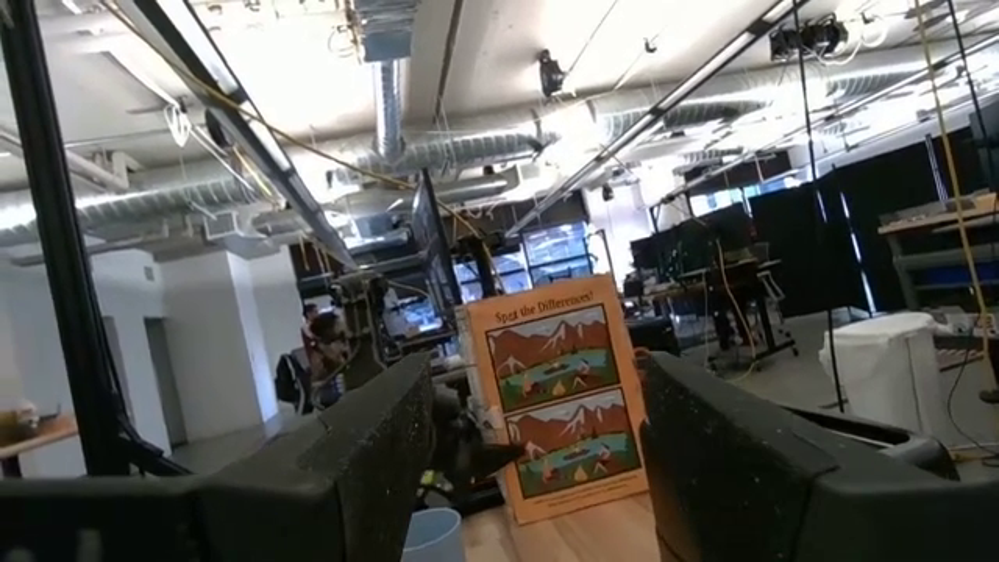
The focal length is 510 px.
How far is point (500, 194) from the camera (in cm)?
540.2
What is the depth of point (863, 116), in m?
5.140
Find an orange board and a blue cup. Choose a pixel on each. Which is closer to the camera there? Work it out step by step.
Orange board: pixel (556, 381), depth: about 63.1 cm
Blue cup: pixel (434, 520), depth: about 51.0 cm
Comparison: 51.0 < 63.1
Answer: blue cup
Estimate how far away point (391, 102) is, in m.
3.422
